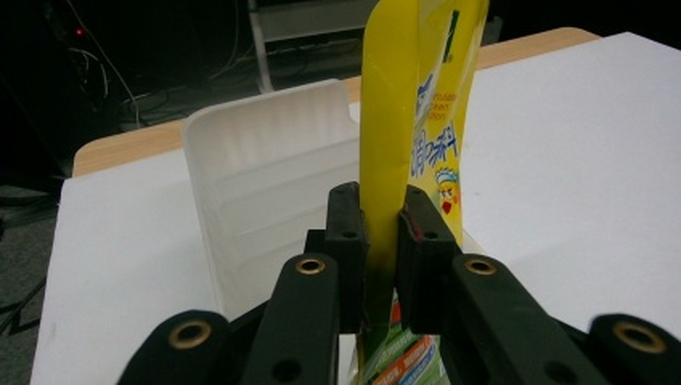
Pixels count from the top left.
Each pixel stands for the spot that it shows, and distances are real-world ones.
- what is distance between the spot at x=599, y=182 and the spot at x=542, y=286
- As the crow flies, the spot at x=599, y=182 to the spot at x=542, y=286 is 14.1 centimetres.
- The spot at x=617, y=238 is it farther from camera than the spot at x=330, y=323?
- Yes
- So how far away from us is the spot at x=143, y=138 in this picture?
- In this image, the depth of the spot at x=143, y=138 is roughly 41.0 centimetres.
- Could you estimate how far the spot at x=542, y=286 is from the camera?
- The z-distance from the camera to the spot at x=542, y=286 is 24.5 centimetres.
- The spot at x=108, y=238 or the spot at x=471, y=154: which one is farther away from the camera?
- Between the spot at x=108, y=238 and the spot at x=471, y=154, the more distant from the lens is the spot at x=471, y=154.
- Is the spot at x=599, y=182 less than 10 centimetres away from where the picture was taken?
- No
